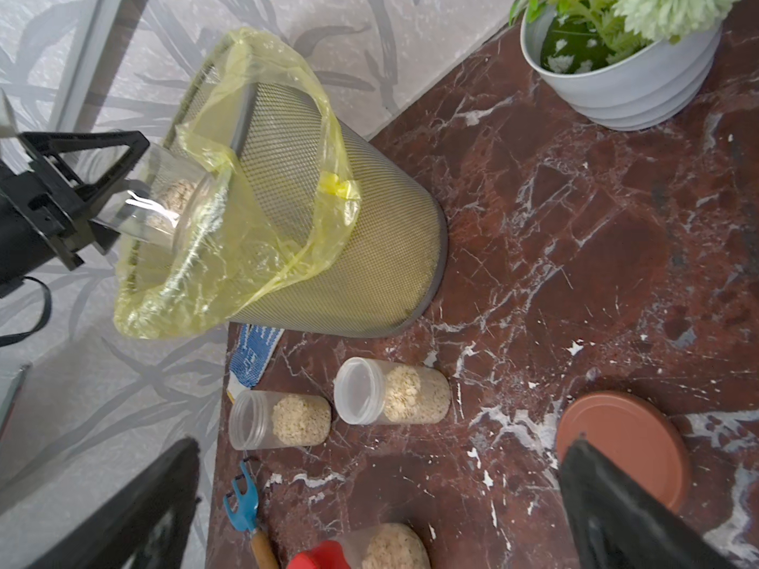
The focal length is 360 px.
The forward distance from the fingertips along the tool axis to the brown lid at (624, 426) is 12.5 centimetres.
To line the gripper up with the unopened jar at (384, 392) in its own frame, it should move 0.4 centimetres right and 16.5 centimetres down.
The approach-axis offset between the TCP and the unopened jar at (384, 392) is 17.5 centimetres.
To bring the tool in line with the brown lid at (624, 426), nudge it right.
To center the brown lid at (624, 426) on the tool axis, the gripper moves 18.2 centimetres right and 14.3 centimetres down.
